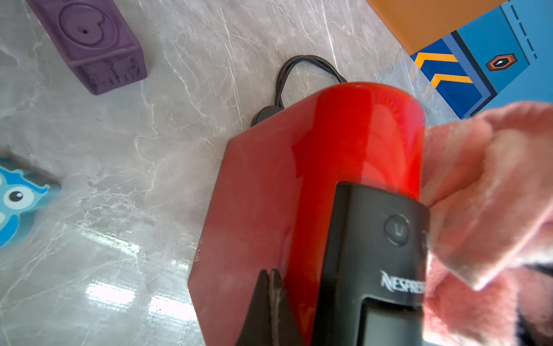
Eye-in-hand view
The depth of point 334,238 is 8.4 cm.
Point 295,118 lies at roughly 12.9 cm from the camera.
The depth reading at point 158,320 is 21.1 cm.
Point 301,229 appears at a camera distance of 9.6 cm.
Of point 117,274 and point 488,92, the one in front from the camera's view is point 117,274.
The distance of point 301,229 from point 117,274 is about 21.4 cm.
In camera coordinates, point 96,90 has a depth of 19.8 cm.
